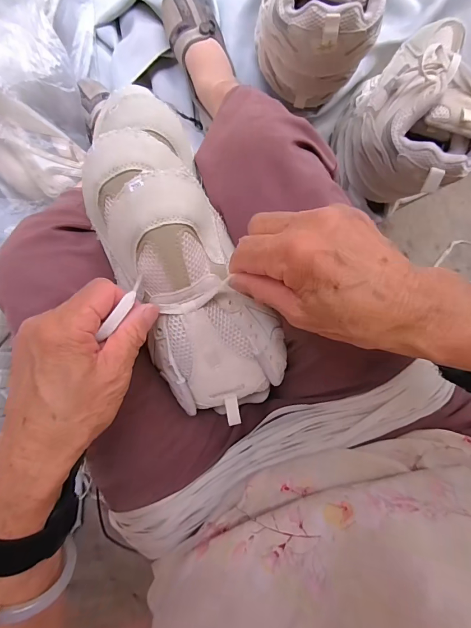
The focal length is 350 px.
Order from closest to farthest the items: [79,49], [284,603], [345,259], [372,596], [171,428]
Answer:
1. [345,259]
2. [372,596]
3. [284,603]
4. [171,428]
5. [79,49]

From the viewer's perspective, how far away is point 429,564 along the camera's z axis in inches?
8.03

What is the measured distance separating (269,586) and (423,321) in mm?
200

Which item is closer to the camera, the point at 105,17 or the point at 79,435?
the point at 79,435

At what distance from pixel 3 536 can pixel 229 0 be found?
2.606 ft

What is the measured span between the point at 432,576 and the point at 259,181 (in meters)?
0.263

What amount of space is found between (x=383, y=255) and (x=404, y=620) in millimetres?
191

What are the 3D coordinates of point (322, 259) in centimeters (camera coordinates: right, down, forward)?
(4.4, -2.9, 18.2)

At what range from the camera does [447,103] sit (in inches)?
15.04

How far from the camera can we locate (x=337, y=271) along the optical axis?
0.599 feet

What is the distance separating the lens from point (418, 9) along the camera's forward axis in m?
0.603

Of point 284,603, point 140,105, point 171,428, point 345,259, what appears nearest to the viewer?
point 345,259

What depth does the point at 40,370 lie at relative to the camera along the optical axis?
192 mm

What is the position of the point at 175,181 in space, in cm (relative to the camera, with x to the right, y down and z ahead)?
(-3.8, -8.3, 22.0)

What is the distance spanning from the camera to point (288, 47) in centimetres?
42.7

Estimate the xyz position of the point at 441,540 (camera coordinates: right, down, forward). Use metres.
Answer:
(0.125, 0.138, 0.222)

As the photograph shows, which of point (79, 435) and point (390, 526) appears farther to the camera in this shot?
point (390, 526)

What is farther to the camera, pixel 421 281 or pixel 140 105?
pixel 140 105

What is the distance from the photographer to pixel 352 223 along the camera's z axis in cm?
19.6

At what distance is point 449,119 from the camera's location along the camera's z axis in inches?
15.30

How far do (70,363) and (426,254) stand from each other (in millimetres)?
695

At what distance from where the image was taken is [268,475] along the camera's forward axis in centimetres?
29.6

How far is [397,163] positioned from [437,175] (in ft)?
0.149
